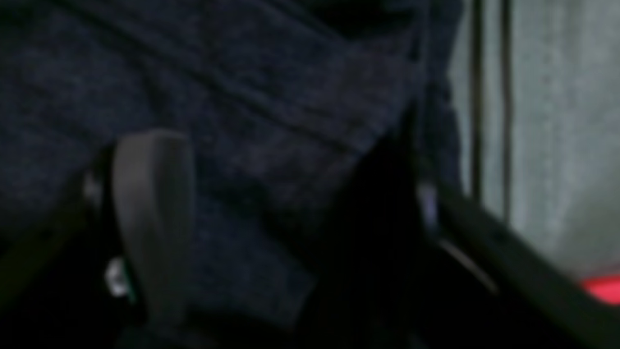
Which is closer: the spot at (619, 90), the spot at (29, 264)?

spot at (29, 264)

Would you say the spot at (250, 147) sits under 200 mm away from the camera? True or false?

True

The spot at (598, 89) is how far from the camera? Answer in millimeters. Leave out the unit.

124

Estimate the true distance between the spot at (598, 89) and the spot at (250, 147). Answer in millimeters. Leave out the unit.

92

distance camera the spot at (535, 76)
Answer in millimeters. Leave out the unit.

125

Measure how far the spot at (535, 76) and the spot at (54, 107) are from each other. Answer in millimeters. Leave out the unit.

126

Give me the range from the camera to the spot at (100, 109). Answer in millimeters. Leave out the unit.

112

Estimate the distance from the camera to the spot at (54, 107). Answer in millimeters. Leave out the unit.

112

